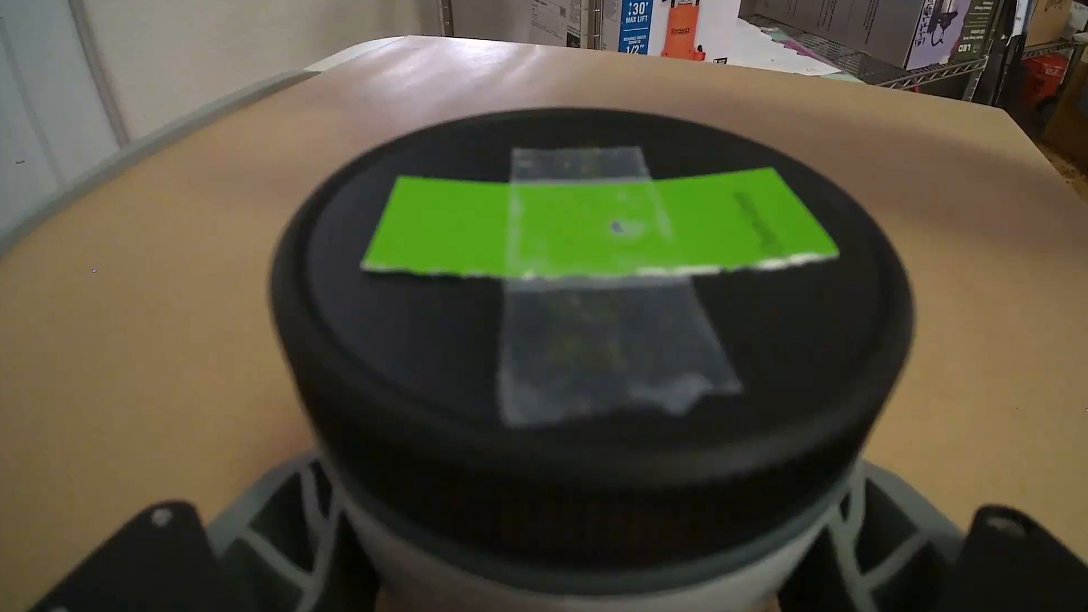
1. is the black lid thinner than 1.6 inches across
Return a boolean.
False
